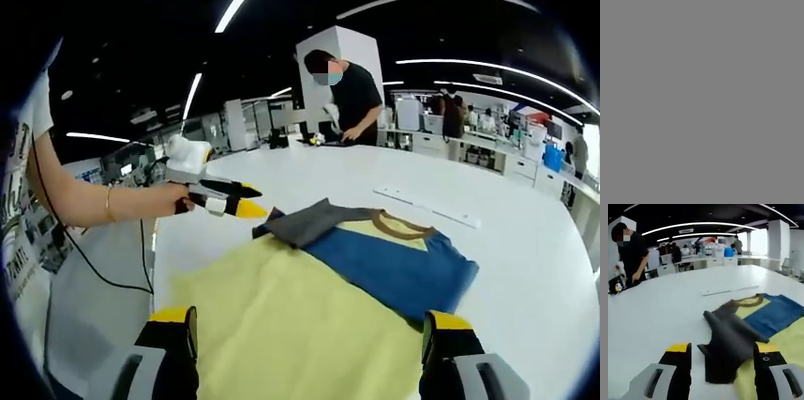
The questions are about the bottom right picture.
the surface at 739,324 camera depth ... 0.219 m
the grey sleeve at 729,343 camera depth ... 0.171 m
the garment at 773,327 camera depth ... 0.206 m
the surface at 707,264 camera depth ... 2.237 m
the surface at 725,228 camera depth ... 4.897 m
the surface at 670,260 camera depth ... 2.021 m
